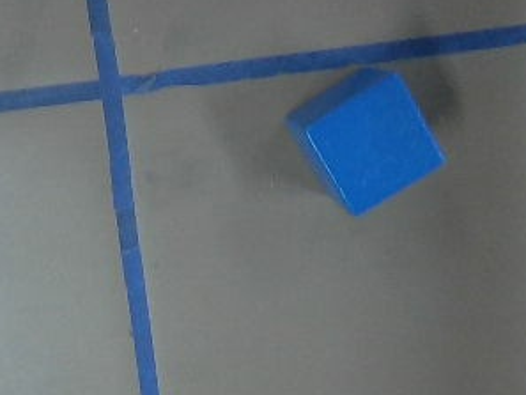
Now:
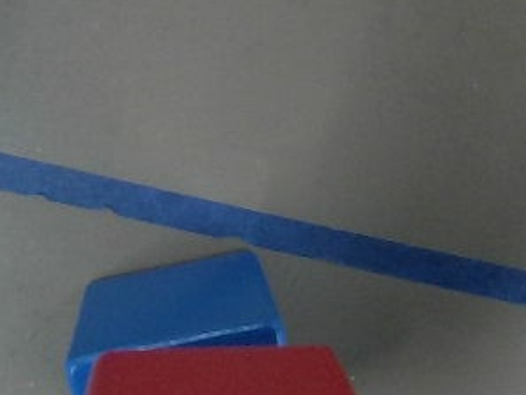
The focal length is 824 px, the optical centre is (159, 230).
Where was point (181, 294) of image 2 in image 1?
[341, 92]
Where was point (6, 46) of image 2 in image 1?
[207, 7]
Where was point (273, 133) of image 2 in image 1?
[354, 1]
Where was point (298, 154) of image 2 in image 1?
[371, 8]
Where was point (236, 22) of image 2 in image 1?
out of view
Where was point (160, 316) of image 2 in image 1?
[337, 101]
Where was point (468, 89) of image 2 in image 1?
out of view
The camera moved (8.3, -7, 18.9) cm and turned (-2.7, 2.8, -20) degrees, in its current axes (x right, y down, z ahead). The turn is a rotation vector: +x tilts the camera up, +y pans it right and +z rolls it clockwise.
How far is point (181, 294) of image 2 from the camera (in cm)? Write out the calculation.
Same point in image 1: (341, 92)
Lens distortion: small
Without the rotation = (341, 92) rotated by (2.7, -2.8, 20) degrees = (344, 118)
Parallax in y = 118 − 294 = -176 px
Pixels from centre = 118 − 230 = -112 px
Depth = (focal length × move down − pixels from centre × move ahead) / parallax = (824 × (-7) − (-112) × 18.9) / (-176) = (-5768 − (-2116.8)) / (-176) = -3651.2 / (-176) = 20.7 cm
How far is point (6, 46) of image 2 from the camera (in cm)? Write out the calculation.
Same point in image 1: (207, 7)
Lens distortion: small
Without the rotation = (207, 7) rotated by (2.7, -2.8, 20) degrees = (249, -10)
Parallax in x = 249 − 6 = 243 px
Pixels from centre = 249 − 159 = 90 px
Depth = (focal length × move right − pixels from centre × move ahead) / parallax = (824 × 8.3 − 90 × 18.9) / 243 = (6839.2 − 1701) / 243 = 5138.2 / 243 = 21.1 cm
